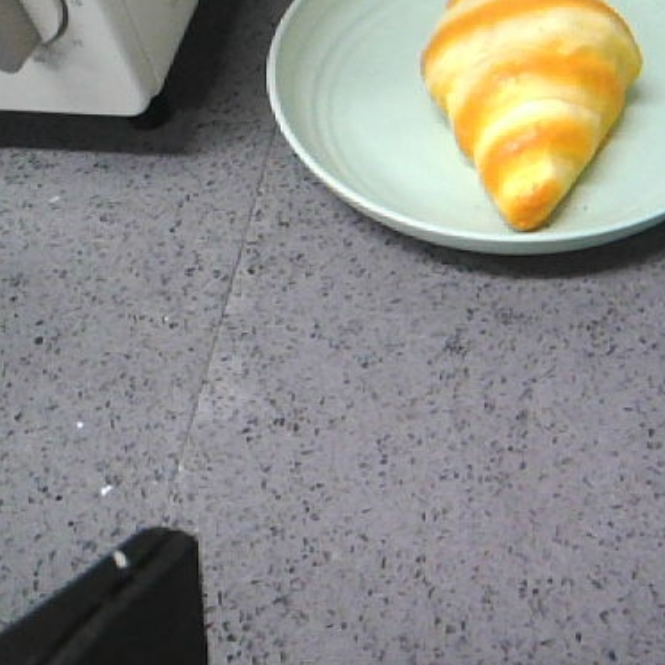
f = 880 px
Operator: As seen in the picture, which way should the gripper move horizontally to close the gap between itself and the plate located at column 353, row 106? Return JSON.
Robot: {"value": "left"}
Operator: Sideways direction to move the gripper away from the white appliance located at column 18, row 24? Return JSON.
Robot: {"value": "right"}
